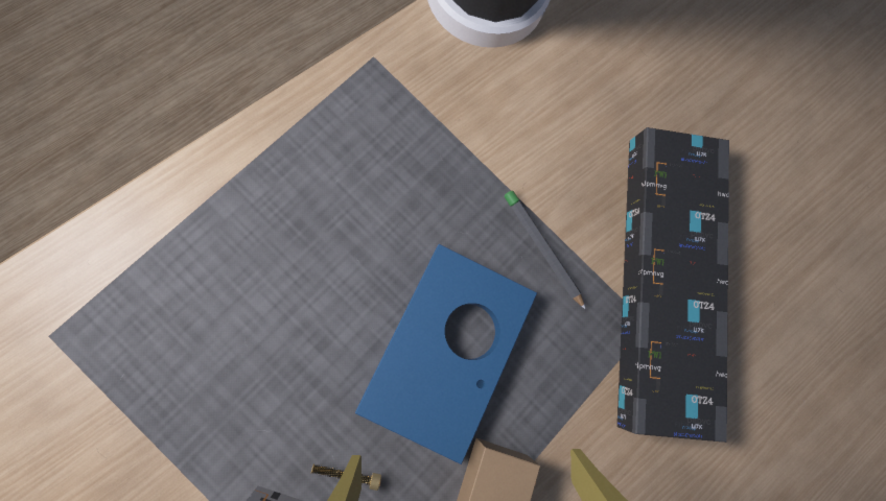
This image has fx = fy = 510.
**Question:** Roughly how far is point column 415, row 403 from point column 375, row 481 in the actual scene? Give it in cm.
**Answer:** 5.1 centimeters

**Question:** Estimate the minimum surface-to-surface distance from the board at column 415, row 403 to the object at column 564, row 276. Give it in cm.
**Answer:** 2.1 centimeters

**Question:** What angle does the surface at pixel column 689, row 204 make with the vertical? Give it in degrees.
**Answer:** 90°

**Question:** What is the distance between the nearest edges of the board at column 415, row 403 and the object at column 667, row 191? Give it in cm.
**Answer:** 6.4 centimeters

